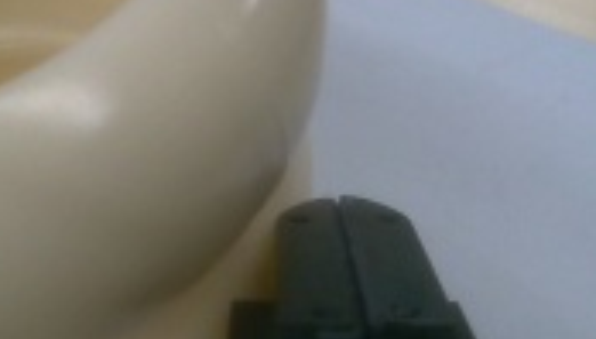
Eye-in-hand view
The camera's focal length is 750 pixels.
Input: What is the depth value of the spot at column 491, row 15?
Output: 219 millimeters
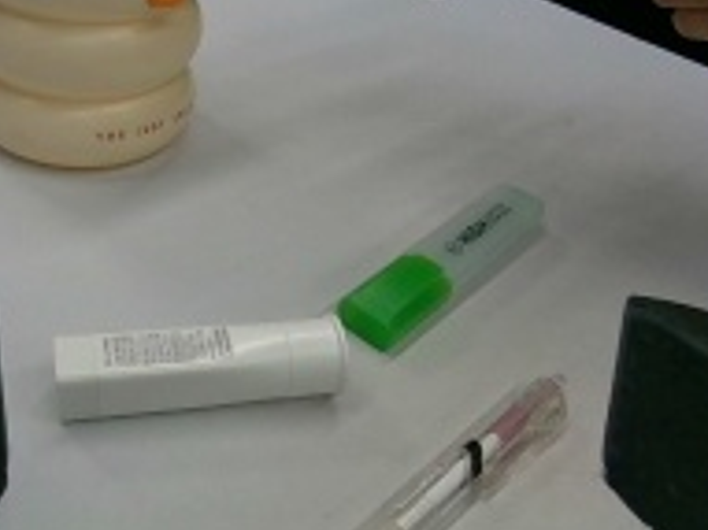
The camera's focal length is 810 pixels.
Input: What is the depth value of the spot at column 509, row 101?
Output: 466 millimeters
